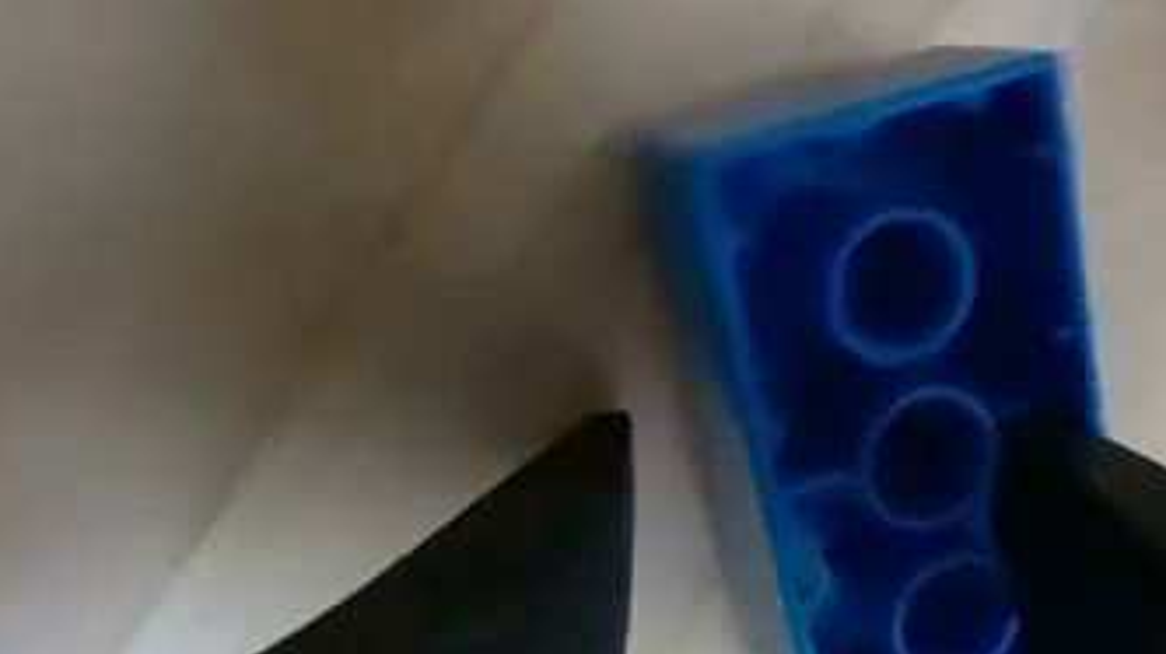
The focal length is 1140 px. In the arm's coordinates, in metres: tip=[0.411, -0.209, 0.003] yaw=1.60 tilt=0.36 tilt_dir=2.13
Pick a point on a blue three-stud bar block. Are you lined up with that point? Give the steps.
Blue three-stud bar block: pixel (901, 442)
Going straight down, the gripper lands at: (801, 479)
Offset right in the image ≈ 0.003 m
Offset up in the image ≈ 0.007 m
Image right, in the arm's axes = (cos(yaw), sin(yaw)) = (cos(1.60), sin(1.60)) = (-0.029, 1.000)
Image up, in the arm's axes = (-sin(yaw), cos(yaw)) = (-1.000, -0.029)
Move = offset right · image right + offset up · image up = 0.003 · (-0.029, 1.000) + 0.007 · (-1.000, -0.029) = (-0.007, 0.003) m
Goal = tip + move = (0.411, -0.209) + (-0.007, 0.003) = (0.404, -0.206) m
Distance to move = √((-0.007)² + 0.003²) = 0.008 m
Lined up (within 0.02 m)? 0.008 < 0.02, so yes
